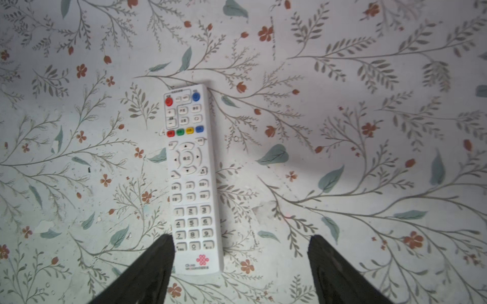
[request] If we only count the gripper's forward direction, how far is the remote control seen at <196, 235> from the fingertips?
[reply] 5.4 centimeters
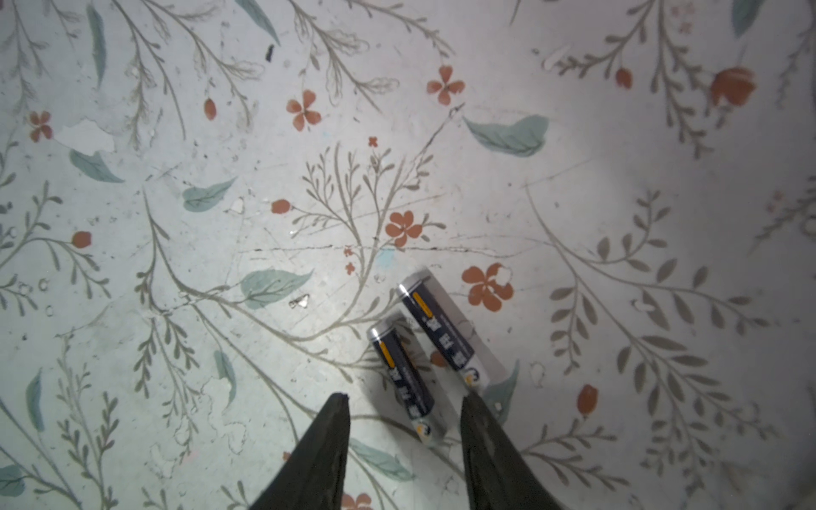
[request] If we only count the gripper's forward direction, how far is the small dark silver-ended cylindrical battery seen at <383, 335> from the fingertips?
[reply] 1.3 centimeters
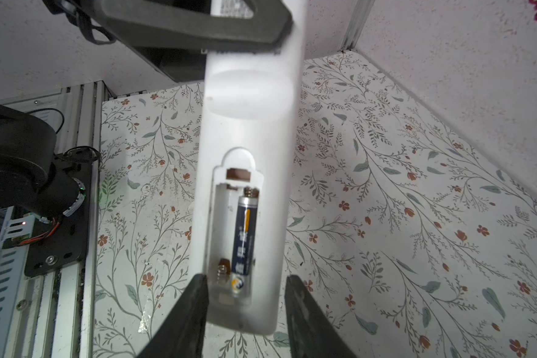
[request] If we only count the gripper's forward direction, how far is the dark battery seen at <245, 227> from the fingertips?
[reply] 1.2 centimeters
